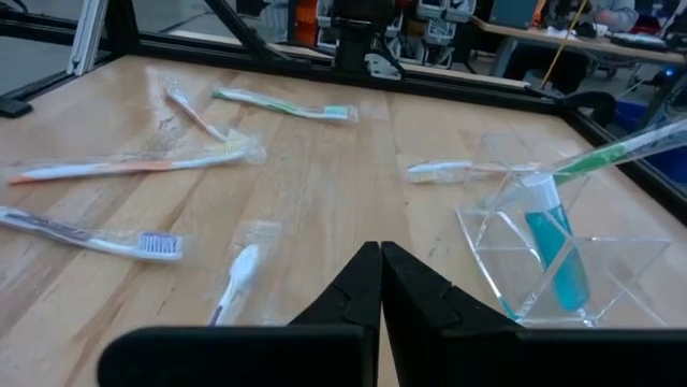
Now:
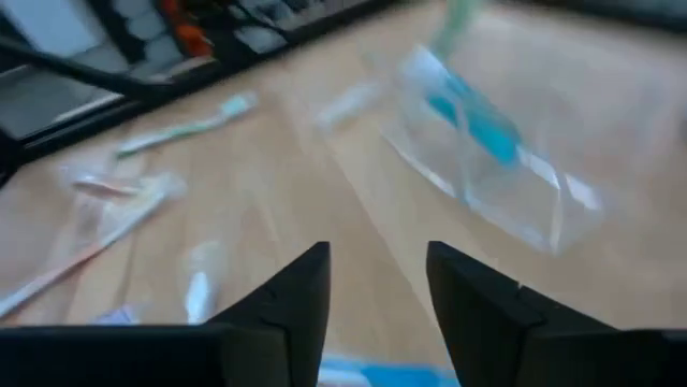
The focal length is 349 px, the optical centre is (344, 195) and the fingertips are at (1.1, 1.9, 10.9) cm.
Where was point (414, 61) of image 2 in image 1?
[538, 182]
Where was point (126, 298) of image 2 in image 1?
[172, 226]
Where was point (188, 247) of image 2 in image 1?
[246, 214]
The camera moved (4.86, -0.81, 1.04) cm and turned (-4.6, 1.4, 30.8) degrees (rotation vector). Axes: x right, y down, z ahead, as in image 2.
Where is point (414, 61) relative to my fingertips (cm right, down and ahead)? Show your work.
In image 1: (538, 182)
Lens distortion: small
Without the rotation = (538, 182) rotated by (4.6, -1.4, -30.8) degrees = (489, 59)
Parallax in x = 489 − 414 = 75 px
Pixels from centre = 489 − 344 = 145 px
Depth = (focal length × move right − pixels from centre × move ahead) ÷ parallax = (349 × 4.86 − 145 × 1.04) ÷ 75 = (1696.14 − 150.8) ÷ 75 = 1545.34 ÷ 75 = 20.6 cm
Right of the camera = (x − centre x) × depth ÷ focal length = (414 − 344) × 20.6 ÷ 349 = 4.1 cm
Down from the camera = (y − centre y) × depth ÷ focal length = (61 − 195) × 20.6 ÷ 349 = -7.9 cm
From the fingertips = (right, down, depth) − fingertips = (4.1, -7.9, 20.6) − (1.1, 1.9, 10.9) = (3.0, -9.8, 9.7) cm
Between the fingers? no
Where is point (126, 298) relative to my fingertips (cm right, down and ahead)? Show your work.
In image 1: (172, 226)
Lens distortion: small
Without the rotation = (172, 226) rotated by (4.6, -1.4, -30.8) degrees = (197, 285)
Parallax in x = 197 − 126 = 71 px
Pixels from centre = 197 − 344 = -147 px
Depth = (focal length × move right − pixels from centre × move ahead) ÷ parallax = (349 × 4.86 − (-147) × 1.04) ÷ 71 = (1696.14 − (-152.88)) ÷ 71 = 1849.02 ÷ 71 = 26.0 cm
Right of the camera ≈ -16.4 cm
Down from the camera ≈ 7.7 cm
From the fingertips = (right, down, depth) − fingertips = (-16.4, 7.7, 26.0) − (1.1, 1.9, 10.9) = (-17.5, 5.8, 15.1) cm
Between the fingers? no
